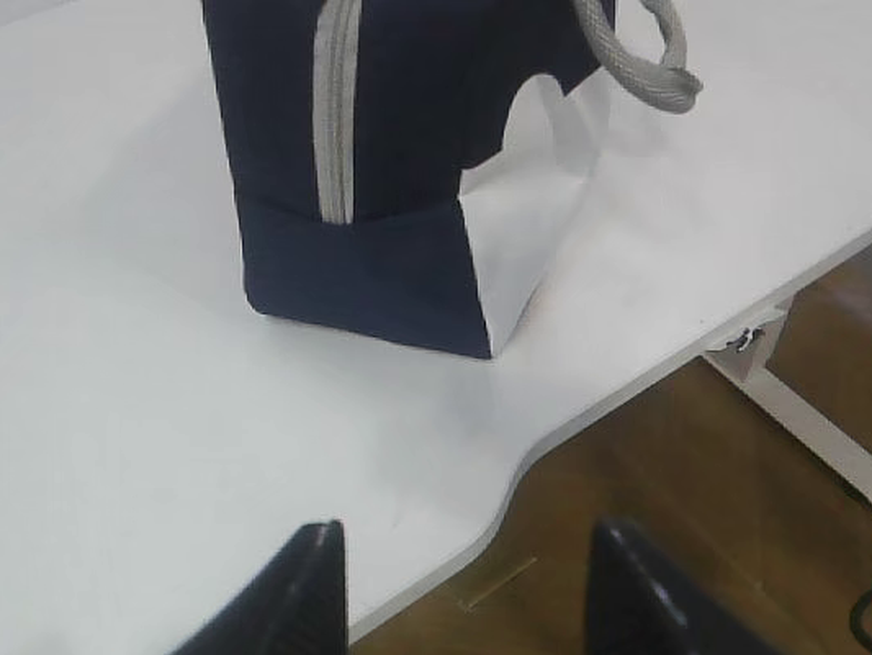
Projected onto the approach axis, the distance from the fingertips to the grey webbing handle comes to 26.6 centimeters.
From the hand camera's perspective, the grey webbing handle is offset from the gripper centerline by 6.0 centimeters up.
The lateral move that lines the hand up with the grey webbing handle is 8.7 centimeters right.
